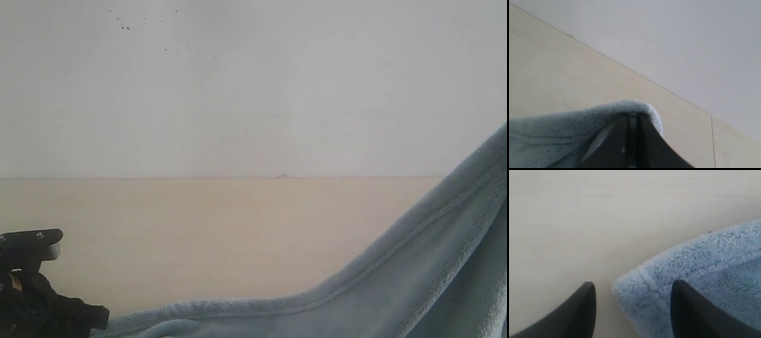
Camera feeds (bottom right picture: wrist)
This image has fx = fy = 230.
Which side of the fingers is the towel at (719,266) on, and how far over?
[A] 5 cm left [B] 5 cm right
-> [B] 5 cm right
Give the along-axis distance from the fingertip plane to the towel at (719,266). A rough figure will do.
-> 2 cm.
